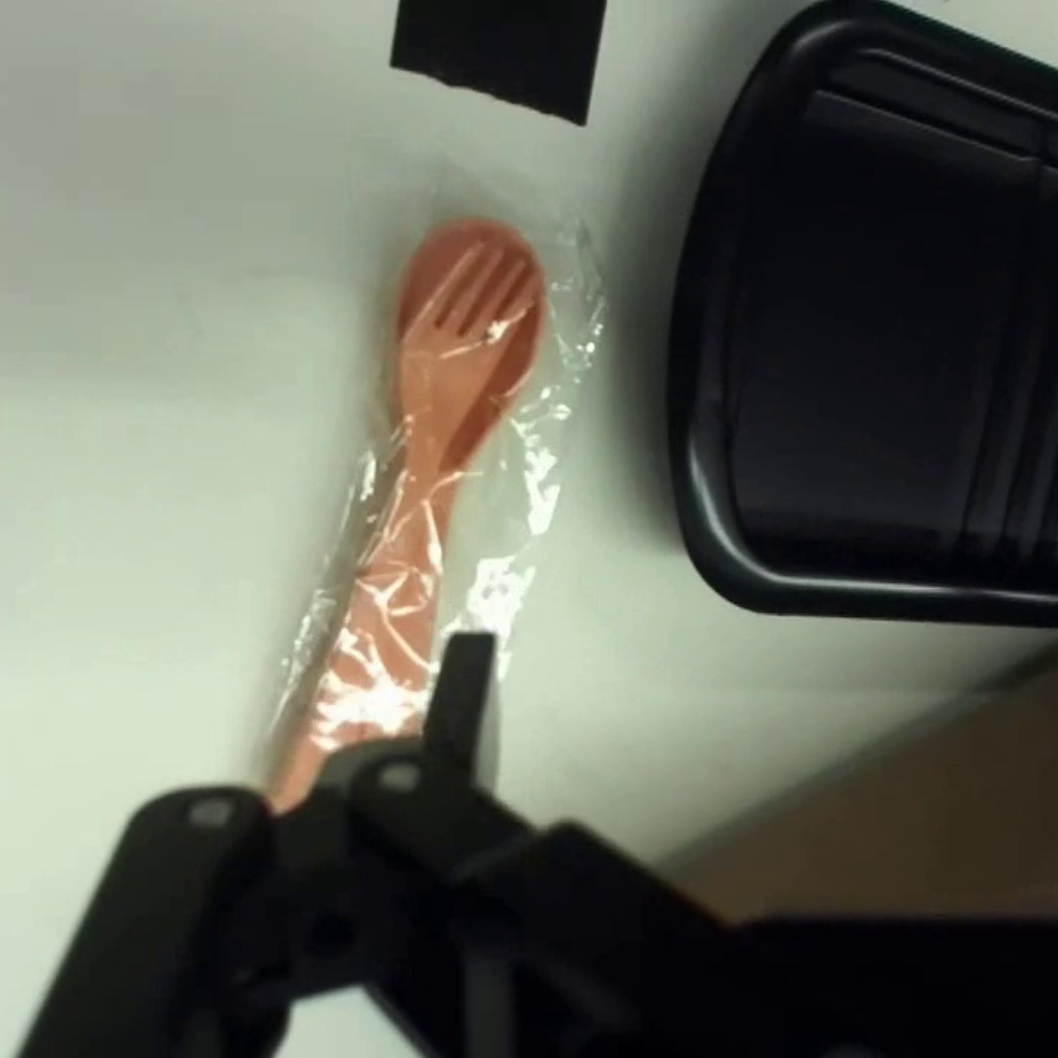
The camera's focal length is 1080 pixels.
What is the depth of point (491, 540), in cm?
27.7
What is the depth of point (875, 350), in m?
0.31
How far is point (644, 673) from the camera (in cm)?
30.6
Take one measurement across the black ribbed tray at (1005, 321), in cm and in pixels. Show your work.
Real size ~ 15.4 cm
Edge pixels: (968, 620), (1033, 64)
Size in pixels = sqrt((1033 - 968)**2 + (620 - 64)**2) = 560 px
